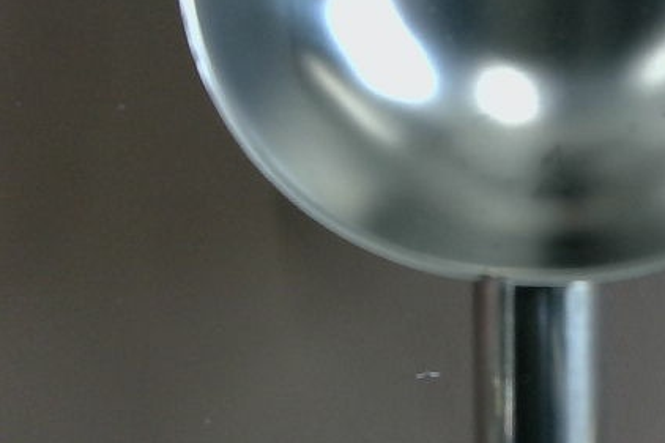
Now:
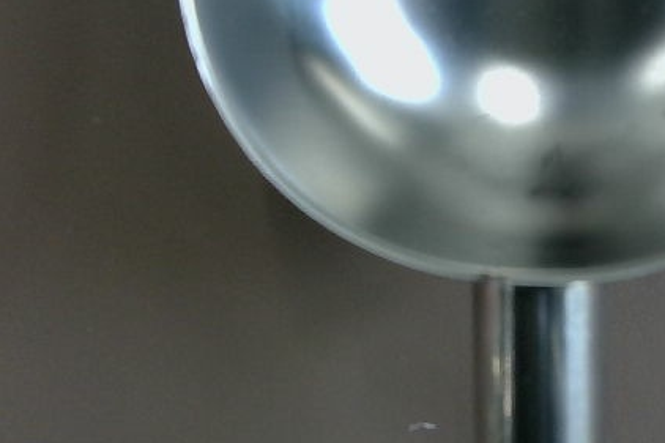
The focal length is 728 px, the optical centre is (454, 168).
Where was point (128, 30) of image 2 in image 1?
[140, 31]
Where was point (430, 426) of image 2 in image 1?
[425, 376]
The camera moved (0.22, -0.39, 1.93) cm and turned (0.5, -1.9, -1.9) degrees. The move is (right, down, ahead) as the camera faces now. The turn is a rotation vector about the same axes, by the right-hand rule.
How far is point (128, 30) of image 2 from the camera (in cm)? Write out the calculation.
Match in image 1: (140, 31)
Lens distortion: small
With the camera's turn undone = (140, 31) rotated by (-0.5, 1.9, 1.9) degrees = (173, 30)
Shift in x = 173 - 128 = 45 px
Pixels from centre = 173 - 454 = -281 px
Depth = (focal length · move right - pixels from centre · move ahead) / shift = (728 · 0.22 - (-281) · 1.93) / 45 = (160.16 - (-542.33)) / 45 = 702.49 / 45 = 15.6 cm
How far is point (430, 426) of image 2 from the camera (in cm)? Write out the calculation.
Match in image 1: (425, 376)
Lens distortion: small
With the camera's turn undone = (425, 376) rotated by (-0.5, 1.9, 1.9) degrees = (442, 382)
Shift in y = 382 - 426 = -44 px
Pixels from centre = 382 - 168 = 214 px
Depth = (focal length · move down - pixels from centre · move ahead) / shift = (728 · (-0.39) - 214 · 1.93) / (-44) = (-283.92 - 413.02) / (-44) = -696.94 / (-44) = 15.8 cm
